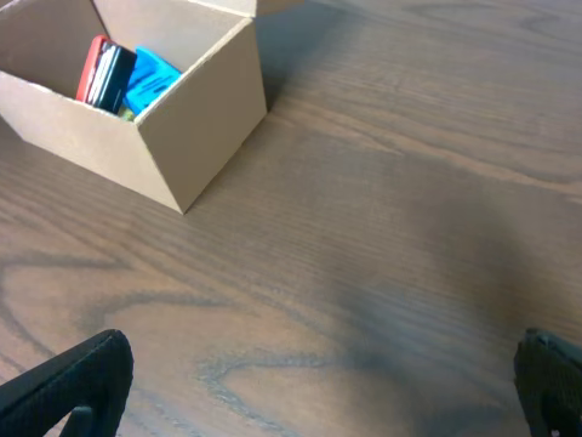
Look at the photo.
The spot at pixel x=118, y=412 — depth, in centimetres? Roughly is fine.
I'd say 9 cm.
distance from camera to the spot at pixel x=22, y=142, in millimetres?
Estimated at 390 mm.
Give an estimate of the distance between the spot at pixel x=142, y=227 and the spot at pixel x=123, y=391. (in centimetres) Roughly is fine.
My estimate is 25 cm.
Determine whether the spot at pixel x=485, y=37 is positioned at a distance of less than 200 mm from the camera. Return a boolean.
False
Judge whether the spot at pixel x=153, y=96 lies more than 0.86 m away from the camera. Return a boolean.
False
